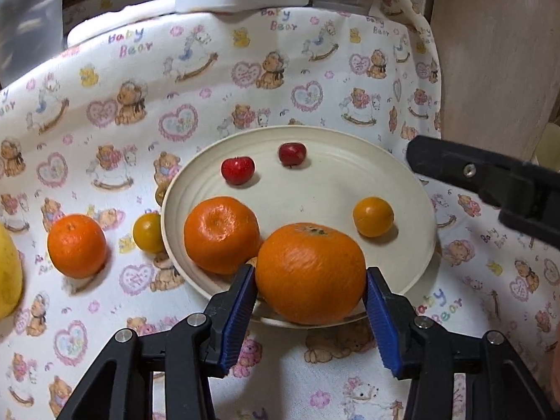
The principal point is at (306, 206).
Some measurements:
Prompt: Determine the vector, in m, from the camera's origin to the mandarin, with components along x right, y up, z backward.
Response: [-0.046, -0.015, -0.132]

